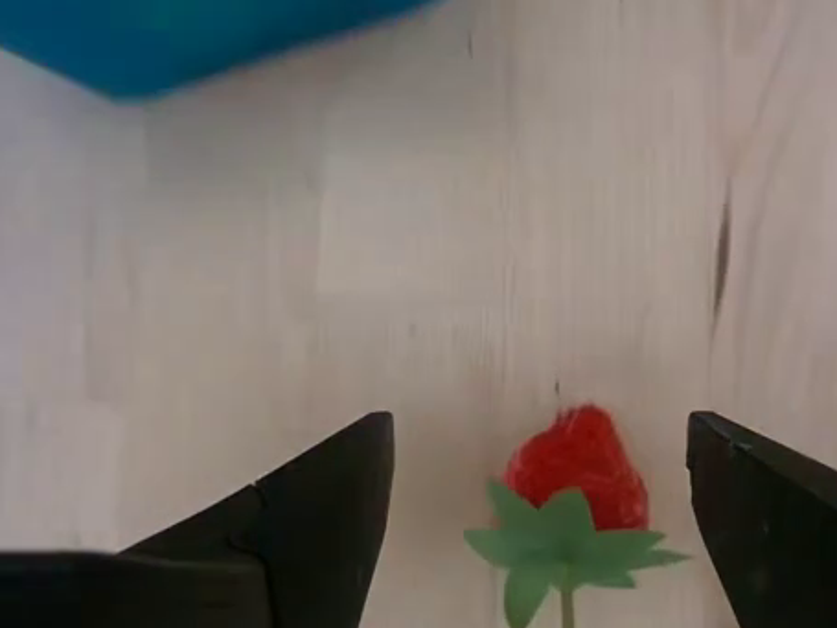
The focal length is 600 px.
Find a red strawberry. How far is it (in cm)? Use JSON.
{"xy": [571, 457], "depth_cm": 12.6}
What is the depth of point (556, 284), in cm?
13.6
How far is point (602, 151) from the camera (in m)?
0.138
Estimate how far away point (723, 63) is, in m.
0.138
